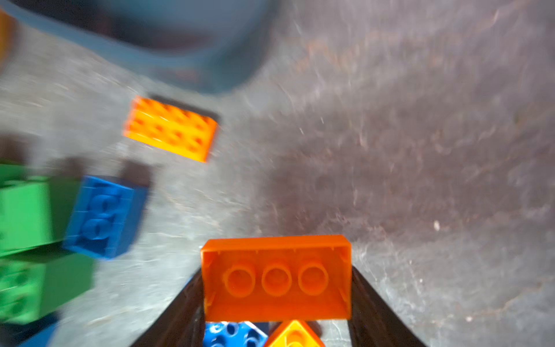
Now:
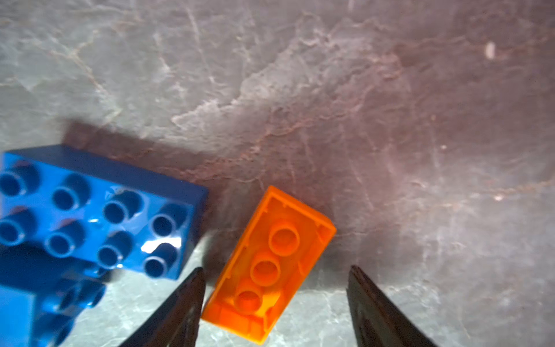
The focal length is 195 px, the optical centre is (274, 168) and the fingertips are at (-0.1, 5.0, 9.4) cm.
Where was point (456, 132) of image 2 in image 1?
[427, 271]
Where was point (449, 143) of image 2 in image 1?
[424, 278]
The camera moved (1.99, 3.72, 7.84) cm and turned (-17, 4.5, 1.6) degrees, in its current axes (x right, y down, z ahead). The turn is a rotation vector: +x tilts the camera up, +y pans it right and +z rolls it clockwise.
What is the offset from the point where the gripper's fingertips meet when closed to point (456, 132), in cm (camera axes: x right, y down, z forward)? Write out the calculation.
Same point in image 1: (427, 271)
Lens distortion: small, but non-square pixels can throw off triangulation
Depth by eye: about 8.8 cm
Right of the camera = (x - centre x) * depth / focal length = (456 - 274) * 8.8 / 195 = 8.2 cm
Down from the camera = (y - centre y) * depth / focal length = (132 - 168) * 8.8 / 195 = -1.6 cm
Offset = (right, down, depth) - fingertips = (8.2, -1.6, 8.8) - (-0.1, 5.0, 9.4) = (8.3, -6.6, -0.6) cm
Would the fingertips close on that exact spot? no
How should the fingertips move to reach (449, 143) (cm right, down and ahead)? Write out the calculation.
Same point in image 1: (424, 278)
Lens distortion: small, but non-square pixels can throw off triangulation
Depth by eye: about 8.9 cm
Right of the camera = (x - centre x) * depth / focal length = (449 - 274) * 8.9 / 195 = 8.0 cm
Down from the camera = (y - centre y) * depth / focal length = (143 - 168) * 8.9 / 195 = -1.1 cm
Offset = (right, down, depth) - fingertips = (8.0, -1.1, 8.9) - (-0.1, 5.0, 9.4) = (8.1, -6.1, -0.5) cm
Would the fingertips close on that exact spot? no
